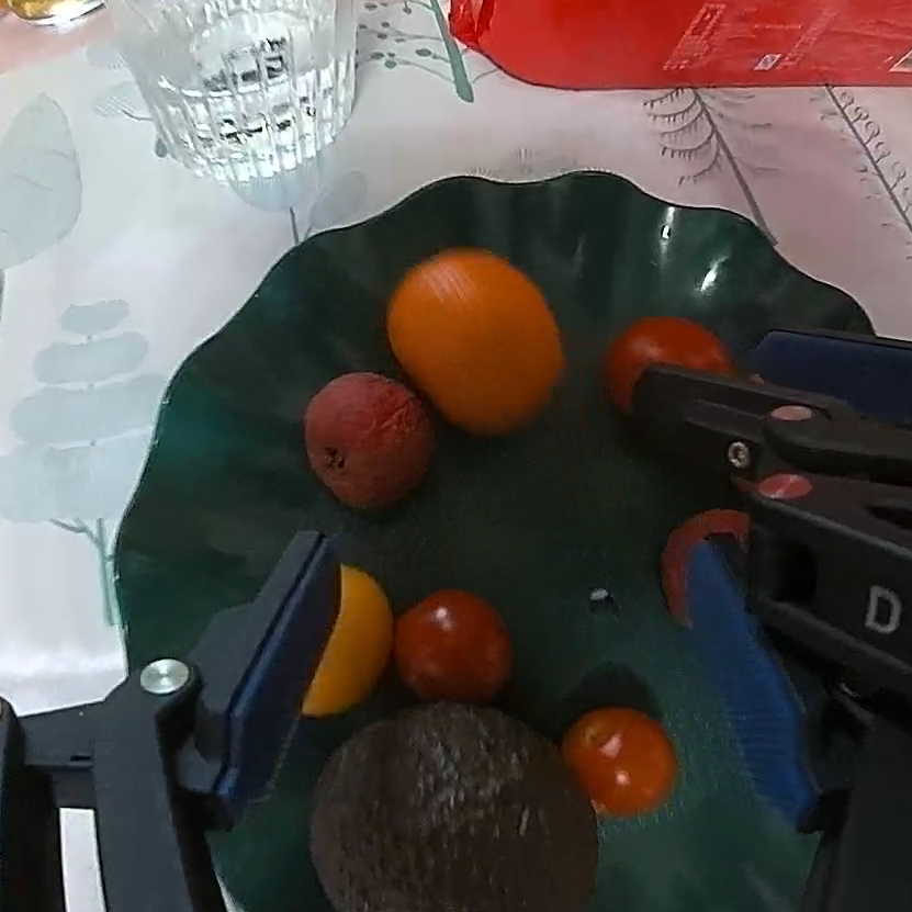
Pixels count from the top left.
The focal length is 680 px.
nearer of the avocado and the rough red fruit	avocado
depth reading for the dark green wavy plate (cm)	20.2
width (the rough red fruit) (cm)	3.3
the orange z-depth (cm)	15.7
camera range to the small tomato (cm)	14.3
